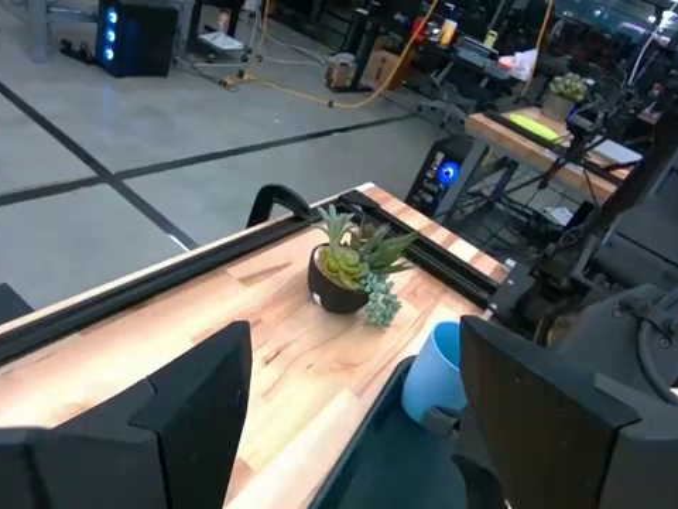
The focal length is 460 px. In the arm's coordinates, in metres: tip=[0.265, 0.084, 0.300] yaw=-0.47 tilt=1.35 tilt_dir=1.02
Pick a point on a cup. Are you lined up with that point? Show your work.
Cup: at (434, 375)
Going straight down, the gripper lands: below the image
Offset right in the image ≈ 0.204 m
Offset up in the image ≈ 0.245 m
Image right, in the arm's axes = (cos(yaw), sin(yaw)) = (cos(-0.47), sin(-0.47)) = (0.892, -0.453)
Image up, in the arm's axes = (-sin(yaw), cos(yaw)) = (0.453, 0.892)
Move = offset right × image right + offset up × image up = 0.204 × (0.892, -0.453) + 0.245 × (0.453, 0.892) = (0.293, 0.126) m
New position = tip + move = (0.265, 0.084) + (0.293, 0.126) = (0.558, 0.210) m
Length of the move = √(0.293² + 0.126²) = 0.319 m
Lined up (within 0.02 m)? 0.319 ≥ 0.02, so no
